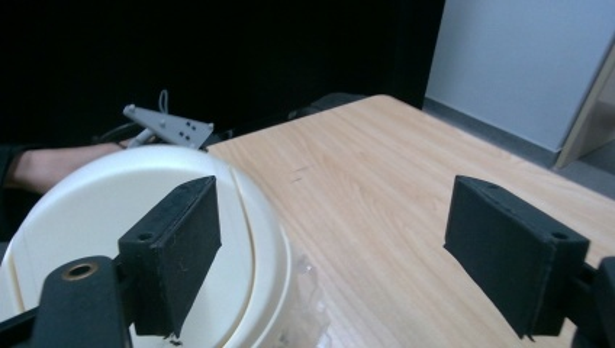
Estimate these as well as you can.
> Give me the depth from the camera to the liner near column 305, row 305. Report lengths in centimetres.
20 centimetres.
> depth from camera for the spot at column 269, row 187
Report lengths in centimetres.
44 centimetres.
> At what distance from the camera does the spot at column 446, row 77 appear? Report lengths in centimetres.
161 centimetres.
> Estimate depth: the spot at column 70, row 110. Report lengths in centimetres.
95 centimetres.
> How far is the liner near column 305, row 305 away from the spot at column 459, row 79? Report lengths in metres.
1.64 metres.
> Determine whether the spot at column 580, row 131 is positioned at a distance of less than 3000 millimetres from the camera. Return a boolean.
True
